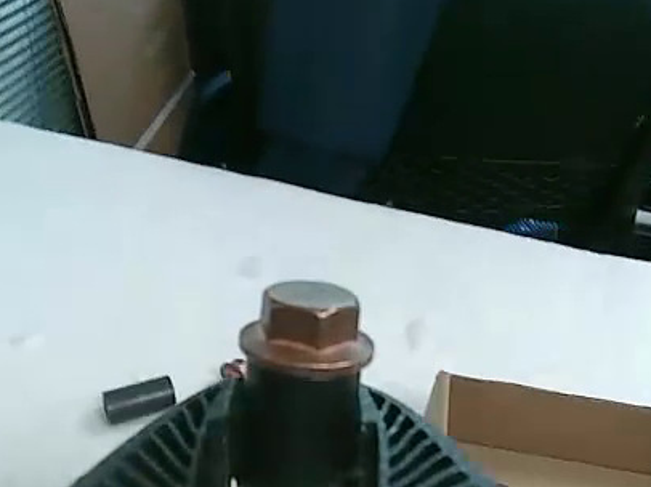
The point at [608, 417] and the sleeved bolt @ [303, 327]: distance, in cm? 26.8
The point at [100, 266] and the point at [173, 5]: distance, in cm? 124.0
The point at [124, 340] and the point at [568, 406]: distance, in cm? 23.7
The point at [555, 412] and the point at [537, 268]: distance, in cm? 16.2
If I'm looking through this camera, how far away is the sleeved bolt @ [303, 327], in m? 0.116
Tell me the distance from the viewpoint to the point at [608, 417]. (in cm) 33.7
